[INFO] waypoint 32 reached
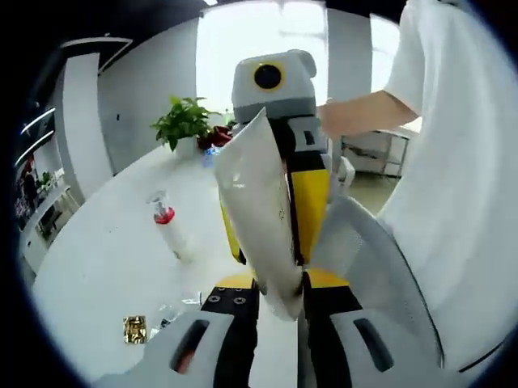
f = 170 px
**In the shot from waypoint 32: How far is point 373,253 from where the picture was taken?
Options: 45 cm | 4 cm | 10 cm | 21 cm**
21 cm

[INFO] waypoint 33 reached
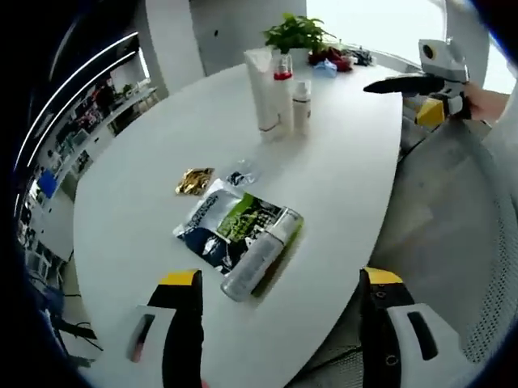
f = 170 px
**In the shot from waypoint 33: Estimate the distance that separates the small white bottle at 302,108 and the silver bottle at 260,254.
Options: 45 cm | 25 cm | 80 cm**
25 cm

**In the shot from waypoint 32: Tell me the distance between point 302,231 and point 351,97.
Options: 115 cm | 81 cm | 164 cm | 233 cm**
233 cm

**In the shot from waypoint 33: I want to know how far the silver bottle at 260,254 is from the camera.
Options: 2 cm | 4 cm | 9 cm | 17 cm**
17 cm

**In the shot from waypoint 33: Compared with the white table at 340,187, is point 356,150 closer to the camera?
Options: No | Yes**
No

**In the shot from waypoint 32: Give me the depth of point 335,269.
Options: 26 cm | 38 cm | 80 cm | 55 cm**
26 cm

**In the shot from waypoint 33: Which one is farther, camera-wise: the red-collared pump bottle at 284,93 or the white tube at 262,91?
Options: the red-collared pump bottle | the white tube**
the red-collared pump bottle

